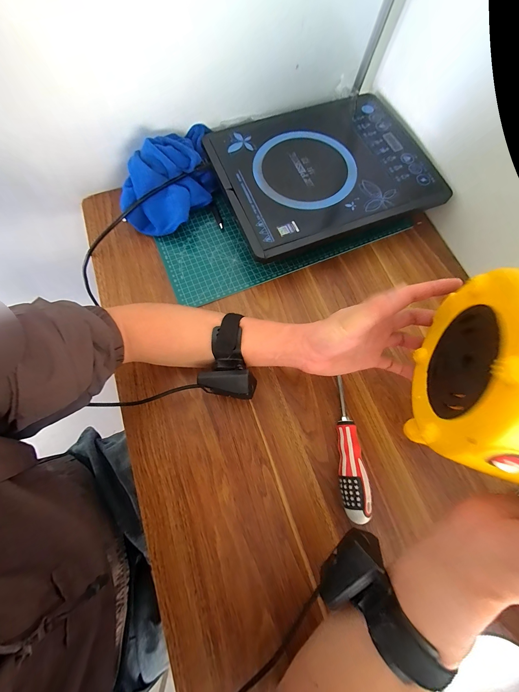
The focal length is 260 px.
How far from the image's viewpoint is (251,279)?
0.428m

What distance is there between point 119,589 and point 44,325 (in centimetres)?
39.0

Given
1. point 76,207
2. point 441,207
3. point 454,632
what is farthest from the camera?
point 76,207

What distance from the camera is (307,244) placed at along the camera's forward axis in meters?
0.379

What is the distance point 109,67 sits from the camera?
0.317m

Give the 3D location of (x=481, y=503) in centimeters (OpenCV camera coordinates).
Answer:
(18.3, 13.0, 21.0)

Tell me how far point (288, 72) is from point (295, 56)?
22mm

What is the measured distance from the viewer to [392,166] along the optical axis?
43.0 centimetres

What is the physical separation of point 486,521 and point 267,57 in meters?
0.645

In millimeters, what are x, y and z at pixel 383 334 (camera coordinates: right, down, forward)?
(141, -14, 290)

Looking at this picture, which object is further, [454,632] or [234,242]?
[234,242]

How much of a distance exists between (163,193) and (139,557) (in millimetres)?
616

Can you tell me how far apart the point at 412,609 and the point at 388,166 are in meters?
0.566

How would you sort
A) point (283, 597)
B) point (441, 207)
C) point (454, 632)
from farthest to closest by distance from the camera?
point (441, 207), point (283, 597), point (454, 632)

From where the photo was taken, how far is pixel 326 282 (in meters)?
0.433

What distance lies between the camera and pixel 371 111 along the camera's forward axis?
1.539 feet

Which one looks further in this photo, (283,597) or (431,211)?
(431,211)

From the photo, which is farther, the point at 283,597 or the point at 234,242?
the point at 234,242

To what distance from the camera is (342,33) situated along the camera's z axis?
0.409m

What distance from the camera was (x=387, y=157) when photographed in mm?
438

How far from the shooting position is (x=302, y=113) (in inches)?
18.84

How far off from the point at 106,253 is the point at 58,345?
0.280m

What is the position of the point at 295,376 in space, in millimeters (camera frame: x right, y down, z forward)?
(53, 45, 379)
